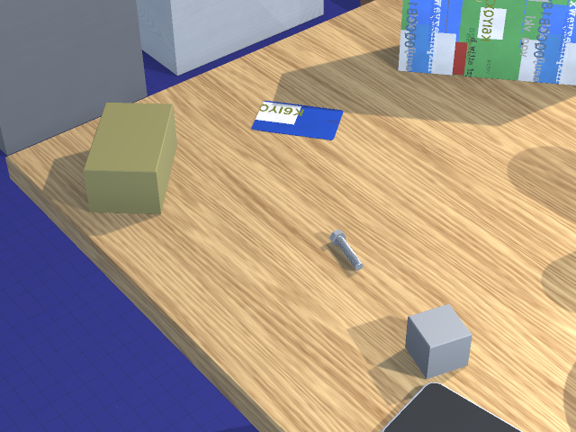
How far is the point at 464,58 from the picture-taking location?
1.124 metres

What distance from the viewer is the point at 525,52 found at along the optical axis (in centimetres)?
110.7

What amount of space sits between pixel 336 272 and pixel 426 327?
0.412 ft

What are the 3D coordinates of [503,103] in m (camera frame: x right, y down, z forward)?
(0.227, -0.118, 1.098)

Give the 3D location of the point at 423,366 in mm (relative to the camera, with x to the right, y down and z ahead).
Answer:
(105, 117, 809)

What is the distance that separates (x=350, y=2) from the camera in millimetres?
3188

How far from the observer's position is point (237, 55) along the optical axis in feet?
9.715

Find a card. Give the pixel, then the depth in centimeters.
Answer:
(298,120), 107.8 centimeters

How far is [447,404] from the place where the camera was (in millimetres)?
781

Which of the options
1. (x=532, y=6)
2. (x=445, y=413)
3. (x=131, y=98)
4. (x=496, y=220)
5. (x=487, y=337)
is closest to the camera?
(x=445, y=413)

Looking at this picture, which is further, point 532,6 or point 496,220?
point 532,6

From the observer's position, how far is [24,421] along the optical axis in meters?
1.969

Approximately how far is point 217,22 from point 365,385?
7.160ft

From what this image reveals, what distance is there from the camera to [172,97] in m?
1.114

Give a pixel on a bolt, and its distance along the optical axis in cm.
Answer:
(346, 248), 91.3 cm

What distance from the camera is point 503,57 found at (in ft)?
3.658

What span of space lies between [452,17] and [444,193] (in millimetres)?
218

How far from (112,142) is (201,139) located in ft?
0.378

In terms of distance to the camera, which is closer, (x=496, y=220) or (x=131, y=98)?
(x=496, y=220)
